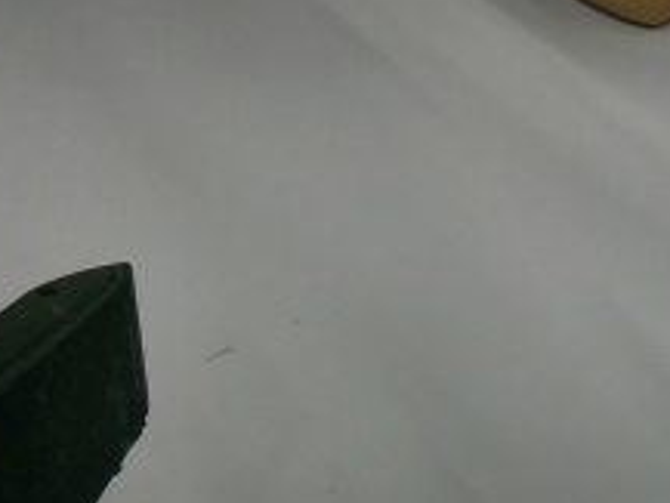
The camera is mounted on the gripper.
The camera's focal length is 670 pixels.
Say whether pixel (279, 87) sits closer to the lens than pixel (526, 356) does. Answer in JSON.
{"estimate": false}
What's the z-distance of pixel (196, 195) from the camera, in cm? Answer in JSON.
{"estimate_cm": 19.3}
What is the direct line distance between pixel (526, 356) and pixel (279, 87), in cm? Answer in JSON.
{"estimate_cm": 12.1}
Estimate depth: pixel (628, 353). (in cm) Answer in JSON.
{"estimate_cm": 15.7}
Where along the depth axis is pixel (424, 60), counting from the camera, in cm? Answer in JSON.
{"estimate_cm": 23.1}
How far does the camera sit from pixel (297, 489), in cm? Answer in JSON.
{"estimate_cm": 14.0}
